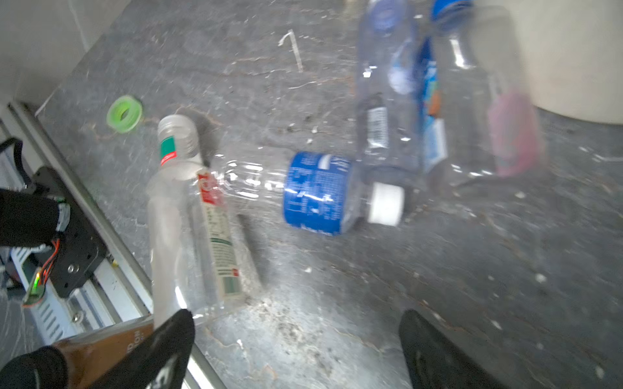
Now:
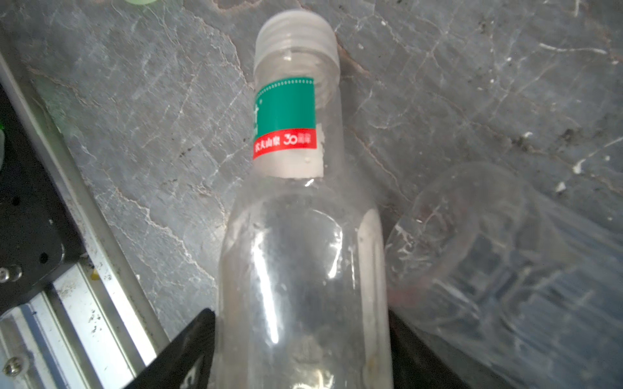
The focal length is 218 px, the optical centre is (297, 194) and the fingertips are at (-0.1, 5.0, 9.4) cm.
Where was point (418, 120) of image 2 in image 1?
[246, 135]
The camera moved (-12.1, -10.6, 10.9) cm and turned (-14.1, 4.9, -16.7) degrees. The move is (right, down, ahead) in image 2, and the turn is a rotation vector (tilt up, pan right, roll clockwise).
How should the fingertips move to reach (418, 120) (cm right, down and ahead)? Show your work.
Match in image 1: (246, 135)
Lens distortion: small
Corrected for the turn = (246, 135) rotated by (14.1, -4.9, 16.7) degrees = (249, 53)
Parallax in x = 249 - 418 = -169 px
Pixels from centre = 249 - 297 = -48 px
Depth = (focal length * move right - pixels from centre * move ahead) / parallax = (218 * (-12.1) - (-48) * 10.9) / (-169) = (-2637.8 - (-523.2)) / (-169) = -2114.6 / (-169) = 12.5 cm
Right of the camera ≈ 7.0 cm
Down from the camera ≈ -4.0 cm
Offset = (right, down, depth) - fingertips = (7.0, -4.0, 12.5) - (-0.1, 5.0, 9.4) = (7.1, -9.0, 3.1) cm
Between the fingers? no
